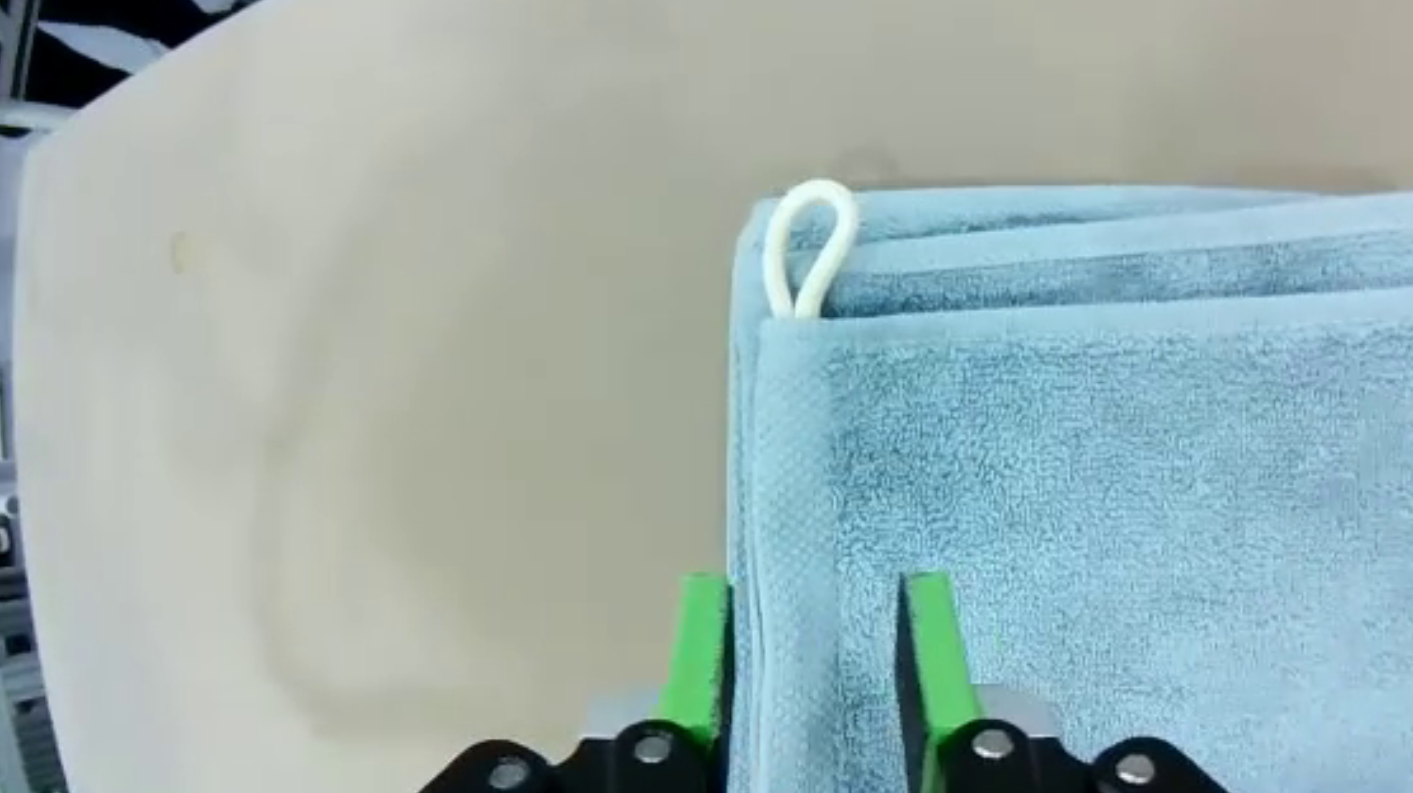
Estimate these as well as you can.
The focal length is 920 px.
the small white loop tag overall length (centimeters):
3.3
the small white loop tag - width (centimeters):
1.9
